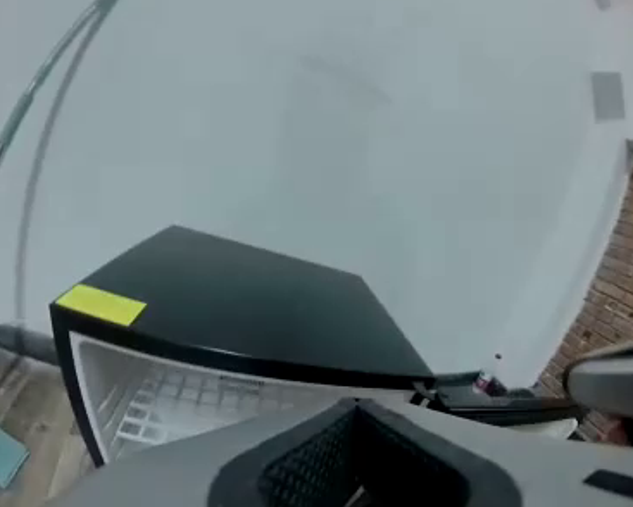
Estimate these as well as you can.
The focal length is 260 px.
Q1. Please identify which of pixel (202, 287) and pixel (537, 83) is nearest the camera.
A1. pixel (202, 287)

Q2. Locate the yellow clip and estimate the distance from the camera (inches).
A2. yellow clip not found

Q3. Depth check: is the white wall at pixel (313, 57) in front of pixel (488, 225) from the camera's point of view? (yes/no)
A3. yes

